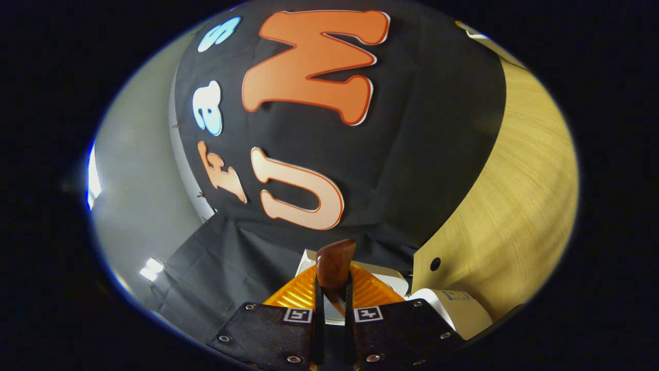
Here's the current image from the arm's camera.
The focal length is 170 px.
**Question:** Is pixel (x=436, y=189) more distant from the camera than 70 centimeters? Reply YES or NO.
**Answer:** NO

